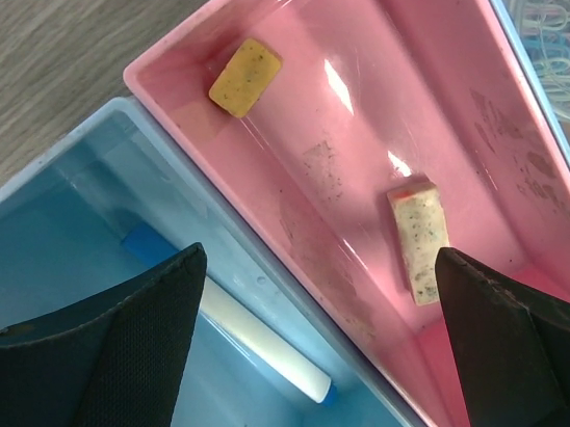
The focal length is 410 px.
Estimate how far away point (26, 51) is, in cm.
14.2
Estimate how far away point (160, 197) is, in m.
0.167
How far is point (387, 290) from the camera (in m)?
0.196
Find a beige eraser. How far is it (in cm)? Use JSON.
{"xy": [253, 65], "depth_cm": 13.8}
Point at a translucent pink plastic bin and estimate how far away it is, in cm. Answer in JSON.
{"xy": [400, 86], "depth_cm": 16.4}
